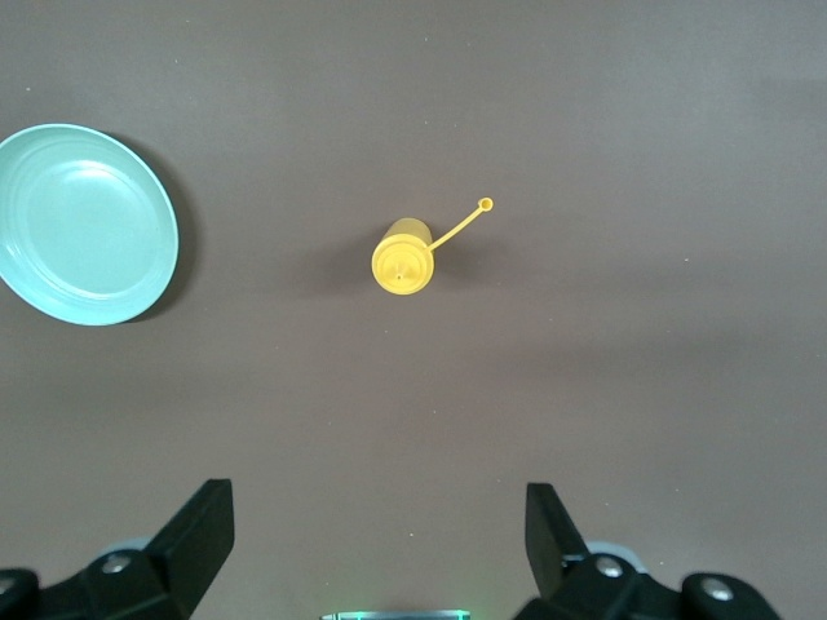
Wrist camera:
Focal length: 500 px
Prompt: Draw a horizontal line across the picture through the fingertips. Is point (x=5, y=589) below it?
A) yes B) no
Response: A) yes

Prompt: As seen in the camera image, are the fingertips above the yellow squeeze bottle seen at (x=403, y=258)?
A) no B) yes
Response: A) no

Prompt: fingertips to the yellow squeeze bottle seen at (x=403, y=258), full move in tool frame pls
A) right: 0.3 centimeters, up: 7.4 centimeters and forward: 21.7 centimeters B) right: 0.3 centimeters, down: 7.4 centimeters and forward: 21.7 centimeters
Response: A) right: 0.3 centimeters, up: 7.4 centimeters and forward: 21.7 centimeters

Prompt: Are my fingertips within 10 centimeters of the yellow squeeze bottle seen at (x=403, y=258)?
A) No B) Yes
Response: A) No

